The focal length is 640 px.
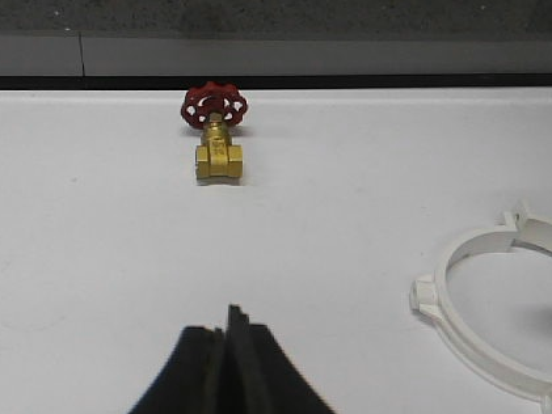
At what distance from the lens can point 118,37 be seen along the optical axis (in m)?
0.521

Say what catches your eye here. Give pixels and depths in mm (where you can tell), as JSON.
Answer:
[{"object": "red handwheel", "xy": [196, 109], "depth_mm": 501}, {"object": "ring", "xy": [432, 298]}]

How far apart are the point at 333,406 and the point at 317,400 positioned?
0.276m

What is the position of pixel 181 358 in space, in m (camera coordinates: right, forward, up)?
(-0.016, 0.106, -0.025)

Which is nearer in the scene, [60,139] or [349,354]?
[349,354]

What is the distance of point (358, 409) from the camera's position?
13.97 inches

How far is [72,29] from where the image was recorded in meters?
0.506

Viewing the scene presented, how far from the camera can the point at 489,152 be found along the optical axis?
0.534 metres

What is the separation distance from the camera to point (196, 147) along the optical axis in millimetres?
474

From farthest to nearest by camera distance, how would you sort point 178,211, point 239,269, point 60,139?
point 60,139 → point 178,211 → point 239,269

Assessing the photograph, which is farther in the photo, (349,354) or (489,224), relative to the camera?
(489,224)

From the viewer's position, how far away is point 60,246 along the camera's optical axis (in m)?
0.416

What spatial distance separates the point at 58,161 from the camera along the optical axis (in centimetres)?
47.8

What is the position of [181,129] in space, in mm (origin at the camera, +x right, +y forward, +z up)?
(-77, 522, 64)

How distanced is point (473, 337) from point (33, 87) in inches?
15.82

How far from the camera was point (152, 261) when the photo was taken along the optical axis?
1.367ft

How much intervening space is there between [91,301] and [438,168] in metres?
0.285

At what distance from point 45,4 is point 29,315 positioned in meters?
0.248
